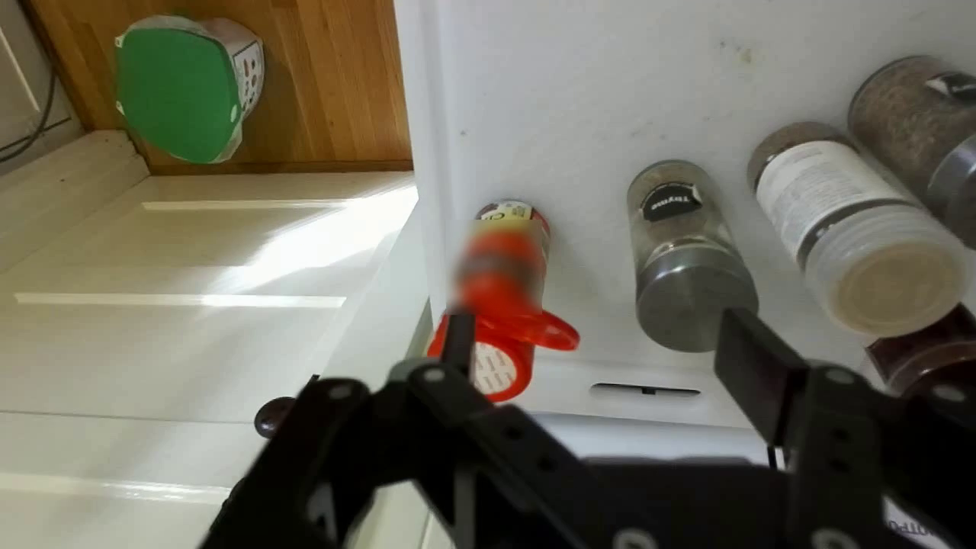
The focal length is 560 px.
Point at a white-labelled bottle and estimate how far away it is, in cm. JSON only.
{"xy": [847, 199], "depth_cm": 20.1}
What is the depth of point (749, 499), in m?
0.087
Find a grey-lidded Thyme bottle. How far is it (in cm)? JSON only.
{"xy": [679, 229], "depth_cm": 22.2}
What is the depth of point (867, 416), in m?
0.099
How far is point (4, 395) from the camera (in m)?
0.819
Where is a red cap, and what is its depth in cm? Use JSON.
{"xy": [513, 366], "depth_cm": 22.7}
